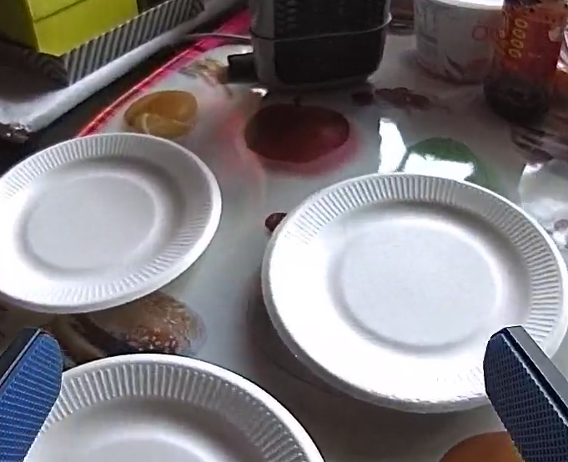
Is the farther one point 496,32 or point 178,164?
point 496,32

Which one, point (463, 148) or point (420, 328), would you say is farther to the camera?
point (463, 148)

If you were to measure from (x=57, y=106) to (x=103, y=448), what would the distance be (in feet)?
1.198

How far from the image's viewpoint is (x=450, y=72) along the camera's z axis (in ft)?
1.479

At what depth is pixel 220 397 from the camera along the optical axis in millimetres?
230

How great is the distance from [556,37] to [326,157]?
0.215 meters

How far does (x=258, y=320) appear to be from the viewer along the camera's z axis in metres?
0.279

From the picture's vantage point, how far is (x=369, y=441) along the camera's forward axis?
8.96 inches

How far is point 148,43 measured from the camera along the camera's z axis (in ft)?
1.825

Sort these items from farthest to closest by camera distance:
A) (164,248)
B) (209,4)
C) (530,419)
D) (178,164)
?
(209,4), (178,164), (164,248), (530,419)

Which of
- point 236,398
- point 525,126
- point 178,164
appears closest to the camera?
point 236,398

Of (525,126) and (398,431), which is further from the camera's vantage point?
(525,126)

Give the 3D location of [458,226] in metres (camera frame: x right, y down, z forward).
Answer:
(0.111, -0.002, 0.314)

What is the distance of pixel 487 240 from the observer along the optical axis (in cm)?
30.2

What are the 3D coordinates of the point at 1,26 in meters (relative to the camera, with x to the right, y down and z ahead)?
(-0.333, -0.234, 0.501)

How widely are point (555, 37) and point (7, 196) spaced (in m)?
0.441

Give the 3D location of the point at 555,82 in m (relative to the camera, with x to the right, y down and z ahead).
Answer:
(0.248, -0.129, 0.404)

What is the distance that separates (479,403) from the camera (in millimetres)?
217

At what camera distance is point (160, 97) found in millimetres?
442

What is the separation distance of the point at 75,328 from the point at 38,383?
7.58 inches

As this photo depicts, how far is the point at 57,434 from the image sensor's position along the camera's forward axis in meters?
0.224

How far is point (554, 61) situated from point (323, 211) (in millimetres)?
243

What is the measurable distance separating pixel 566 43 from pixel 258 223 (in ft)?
1.114
